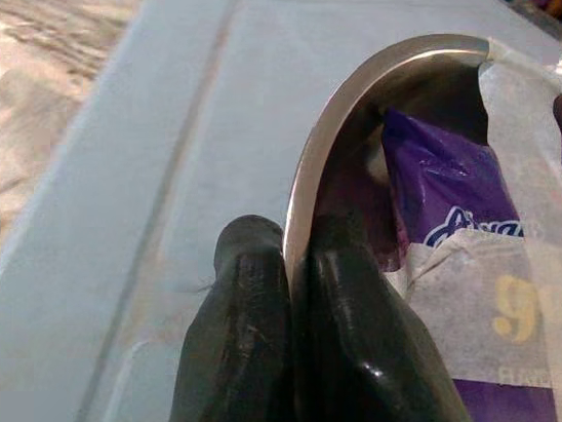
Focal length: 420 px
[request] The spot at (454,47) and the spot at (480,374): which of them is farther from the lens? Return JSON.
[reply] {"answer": "spot at (454,47)"}
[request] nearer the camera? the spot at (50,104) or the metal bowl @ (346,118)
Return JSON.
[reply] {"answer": "metal bowl @ (346,118)"}
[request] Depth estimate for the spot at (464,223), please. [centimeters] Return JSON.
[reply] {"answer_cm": 11.1}
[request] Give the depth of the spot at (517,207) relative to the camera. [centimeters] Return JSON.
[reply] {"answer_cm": 11.5}
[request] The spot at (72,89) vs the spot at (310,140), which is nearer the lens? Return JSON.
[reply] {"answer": "spot at (310,140)"}
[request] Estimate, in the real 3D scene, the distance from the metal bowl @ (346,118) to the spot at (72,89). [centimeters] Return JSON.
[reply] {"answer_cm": 105.9}
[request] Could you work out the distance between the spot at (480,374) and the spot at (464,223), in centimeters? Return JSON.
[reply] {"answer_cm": 3.7}
